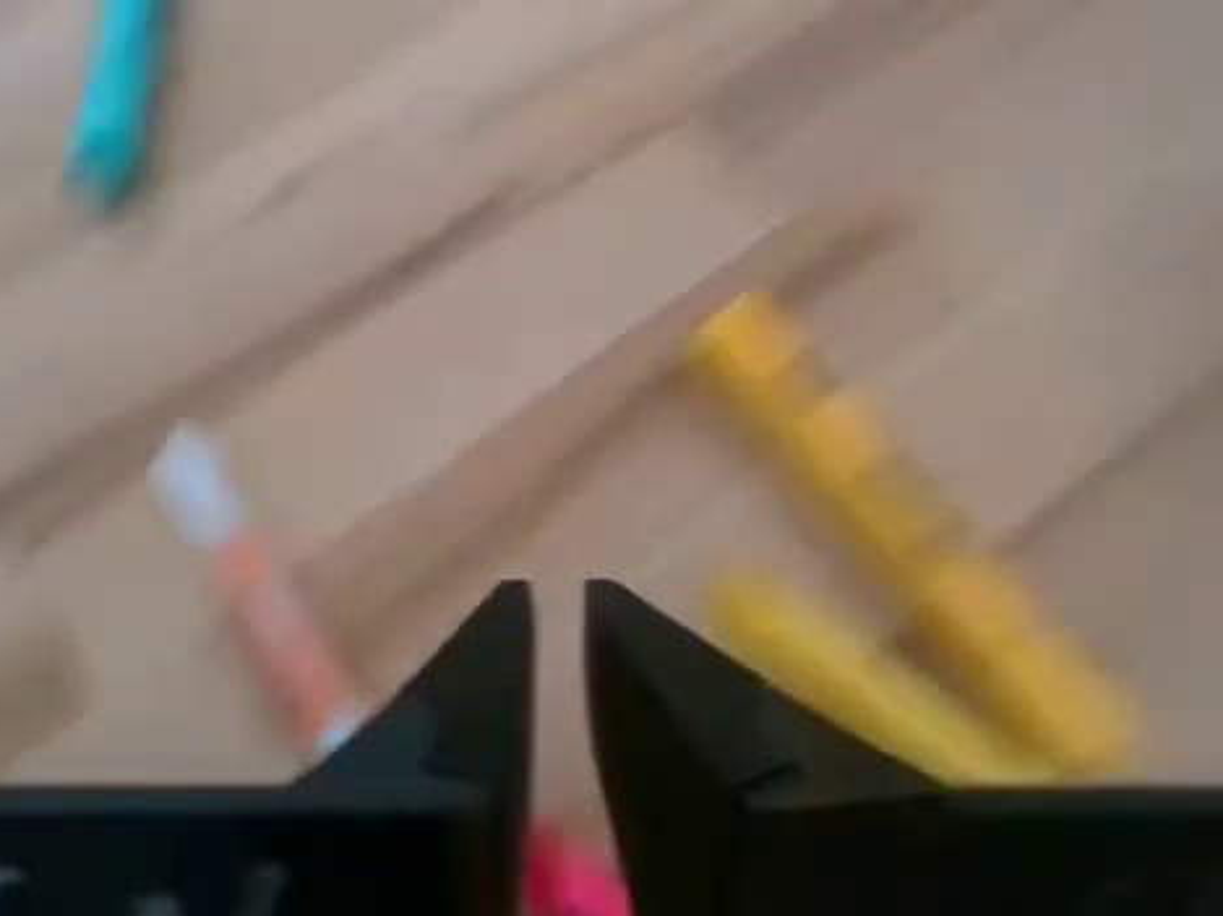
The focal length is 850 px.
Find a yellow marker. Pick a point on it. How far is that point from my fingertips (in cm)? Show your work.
Where the fingertips would meet: pixel (565, 625), depth: about 11.0 cm
Yellow marker: pixel (1028, 674), depth: about 16.8 cm
Forward = object depth - fingertip depth = 16.8 - 11.0 = 5.8 cm
Right of the fingertips: about 9.9 cm
Down from the fingertips: about 2.0 cm
Distance = sqrt(forward^2 + right^2 + down^2) = sqrt(5.8^2 + 9.9^2 + 2.0^2) = 11.6 cm
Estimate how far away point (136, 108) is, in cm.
22.8
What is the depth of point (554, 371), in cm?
20.9
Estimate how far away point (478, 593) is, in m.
0.19
